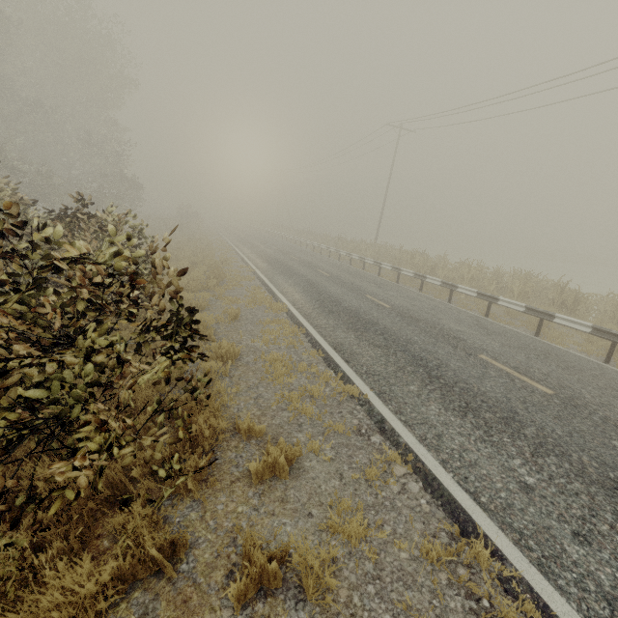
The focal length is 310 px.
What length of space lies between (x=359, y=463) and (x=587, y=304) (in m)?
14.3

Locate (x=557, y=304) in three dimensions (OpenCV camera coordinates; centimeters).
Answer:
(1022, -18, 1270)

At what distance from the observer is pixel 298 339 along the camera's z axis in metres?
8.00

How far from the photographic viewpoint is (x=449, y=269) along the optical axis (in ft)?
56.2

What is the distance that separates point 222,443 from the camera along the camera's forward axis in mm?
4363

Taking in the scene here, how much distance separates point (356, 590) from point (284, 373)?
12.7ft

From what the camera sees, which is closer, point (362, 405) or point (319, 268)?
point (362, 405)

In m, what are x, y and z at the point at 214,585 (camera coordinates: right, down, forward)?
(-0.83, 2.43, 2.71)

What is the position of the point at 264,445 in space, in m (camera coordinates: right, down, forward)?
(-0.64, 1.94, 4.40)

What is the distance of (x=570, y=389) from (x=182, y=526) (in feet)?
24.4

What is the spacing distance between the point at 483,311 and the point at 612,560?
11246 millimetres

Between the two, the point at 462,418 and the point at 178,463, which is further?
the point at 462,418

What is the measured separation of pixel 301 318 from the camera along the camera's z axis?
9.60 meters

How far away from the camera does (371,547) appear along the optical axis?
305cm

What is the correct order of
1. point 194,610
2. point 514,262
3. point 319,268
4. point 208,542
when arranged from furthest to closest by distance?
1. point 514,262
2. point 319,268
3. point 208,542
4. point 194,610

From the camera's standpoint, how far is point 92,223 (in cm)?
649

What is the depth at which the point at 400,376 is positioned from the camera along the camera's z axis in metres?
6.37

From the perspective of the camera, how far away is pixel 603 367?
800cm

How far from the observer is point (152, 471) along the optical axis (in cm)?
352

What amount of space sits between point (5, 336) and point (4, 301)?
0.48 metres

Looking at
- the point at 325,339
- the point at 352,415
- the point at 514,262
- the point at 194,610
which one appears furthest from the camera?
the point at 514,262
